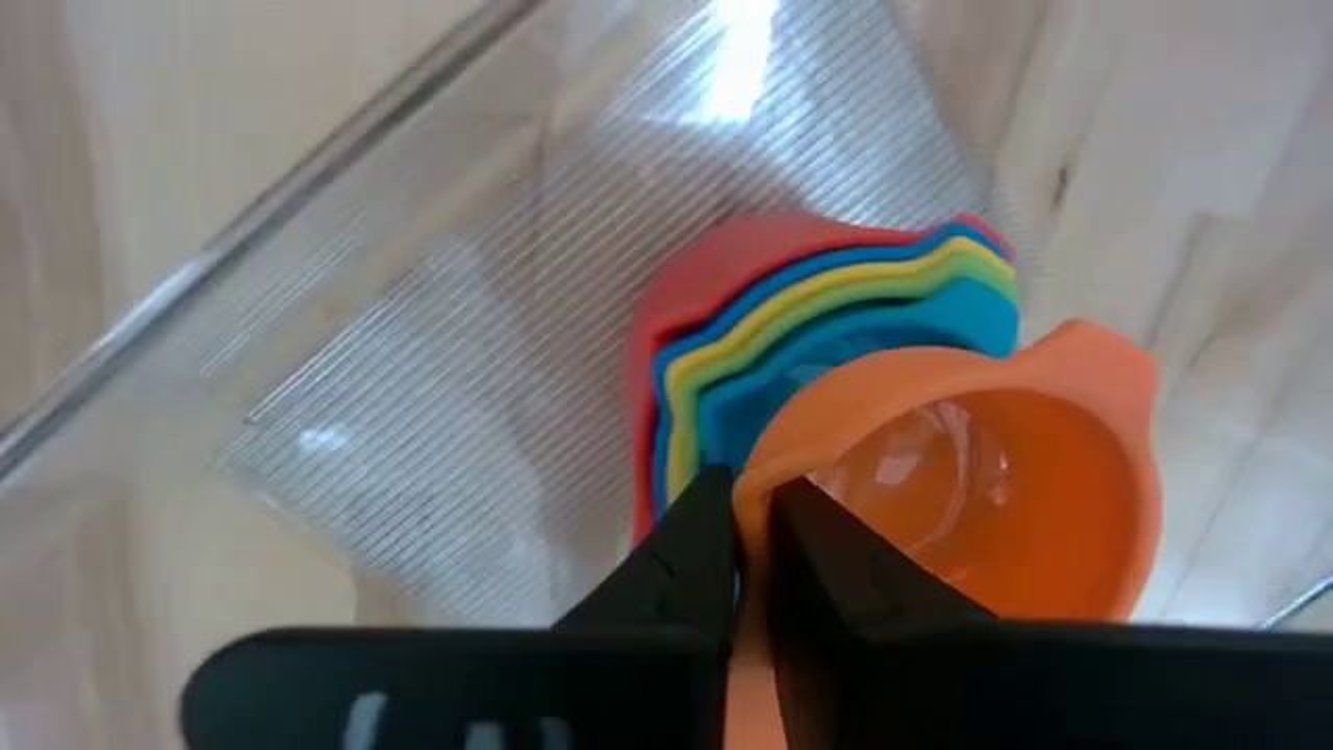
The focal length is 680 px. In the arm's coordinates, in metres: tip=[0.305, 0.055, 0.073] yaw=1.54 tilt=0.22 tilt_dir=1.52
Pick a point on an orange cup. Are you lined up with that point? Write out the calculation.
Orange cup: at (979, 490)
Where the gripper would land: (648, 343)
Offset right in the picture: about 0.055 m
Offset up in the picture: about -0.013 m
Picture right, in the arm's axes = (cos(yaw), sin(yaw)) = (cos(1.54), sin(1.54)) = (0.031, 1.000)
Picture up, in the arm's axes = (-sin(yaw), cos(yaw)) = (-1.000, 0.031)
Move = offset right * picture right + offset up * picture up = 0.055 * (0.031, 1.000) + (-0.013) * (-1.000, 0.031) = (0.015, 0.055) m
Target = tip + move = (0.305, 0.055) + (0.015, 0.055) = (0.320, 0.110) m
Distance to move = sqrt(0.015^2 + 0.055^2) = 0.057 m
Lined up (within 0.02 m)? 0.057 >= 0.02, so no
